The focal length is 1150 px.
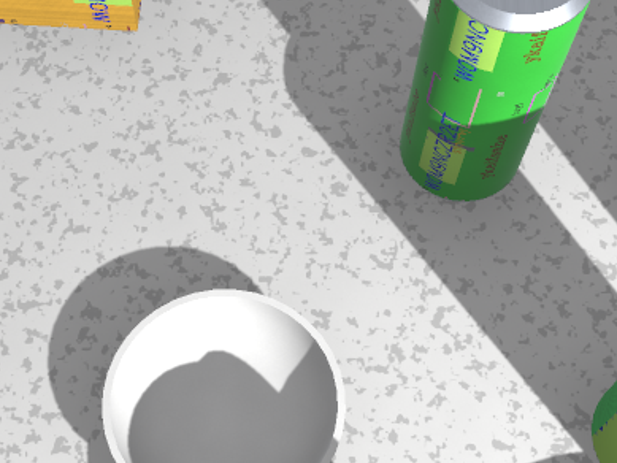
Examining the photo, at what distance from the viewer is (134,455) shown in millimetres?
440

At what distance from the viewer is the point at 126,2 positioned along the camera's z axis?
51.8cm

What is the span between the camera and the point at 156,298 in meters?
0.48

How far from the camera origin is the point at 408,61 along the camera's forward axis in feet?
1.76

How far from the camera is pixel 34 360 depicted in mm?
470
